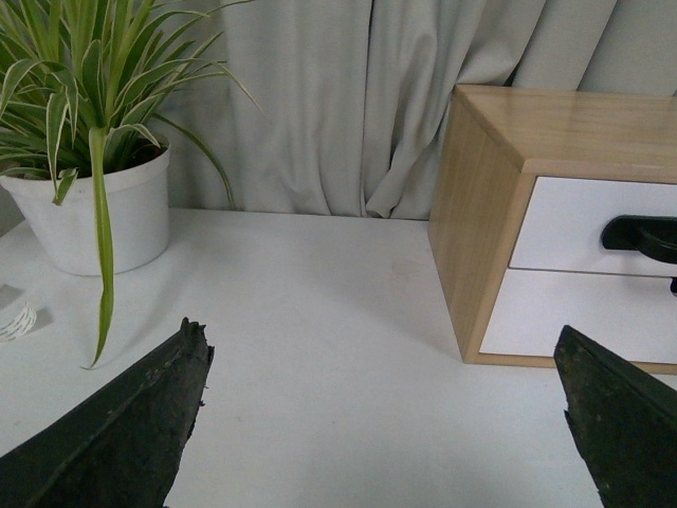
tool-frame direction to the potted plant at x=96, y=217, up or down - down
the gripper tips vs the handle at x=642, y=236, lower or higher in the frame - lower
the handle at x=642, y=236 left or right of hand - right
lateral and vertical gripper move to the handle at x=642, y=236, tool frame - right 21.9 cm, down 7.5 cm
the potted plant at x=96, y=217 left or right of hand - left
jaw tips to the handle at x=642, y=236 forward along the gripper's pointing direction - 20.3 cm
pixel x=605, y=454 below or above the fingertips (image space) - below
